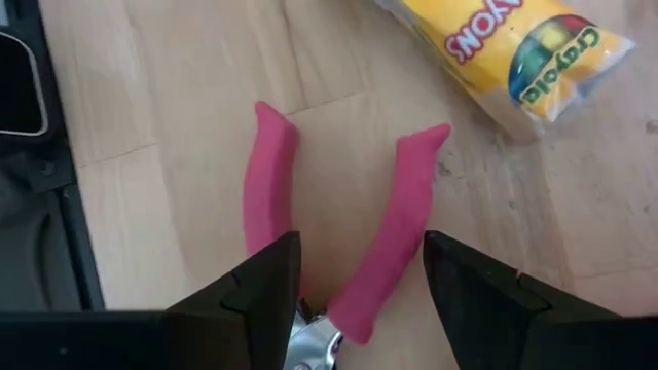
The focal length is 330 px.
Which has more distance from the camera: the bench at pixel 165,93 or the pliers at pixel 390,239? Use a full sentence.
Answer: Between the pliers at pixel 390,239 and the bench at pixel 165,93, the object deeper in the scene is the bench.
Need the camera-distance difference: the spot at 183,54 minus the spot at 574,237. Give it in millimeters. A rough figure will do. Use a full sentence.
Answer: The spot at 183,54 is more remote from the camera than the spot at 574,237 by 26 mm.
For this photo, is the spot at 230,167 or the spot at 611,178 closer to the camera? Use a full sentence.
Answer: In the comparison between the spot at 230,167 and the spot at 611,178, the closer to the camera is the spot at 611,178.
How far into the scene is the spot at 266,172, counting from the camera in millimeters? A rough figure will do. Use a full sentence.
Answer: The estimated depth of the spot at 266,172 from the camera is 113 mm.
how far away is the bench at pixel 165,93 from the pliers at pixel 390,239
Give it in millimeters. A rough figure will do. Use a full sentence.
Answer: A string stretched from the pliers at pixel 390,239 to the bench at pixel 165,93 would measure 105 mm.
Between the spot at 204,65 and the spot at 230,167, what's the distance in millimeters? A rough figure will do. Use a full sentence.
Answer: The vector from the spot at 204,65 to the spot at 230,167 has a length of 41 mm.
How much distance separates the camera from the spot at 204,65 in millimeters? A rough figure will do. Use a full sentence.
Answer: The depth of the spot at 204,65 is 129 mm.
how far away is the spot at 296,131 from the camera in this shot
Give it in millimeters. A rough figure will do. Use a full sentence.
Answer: The scene depth at the spot at 296,131 is 121 mm.
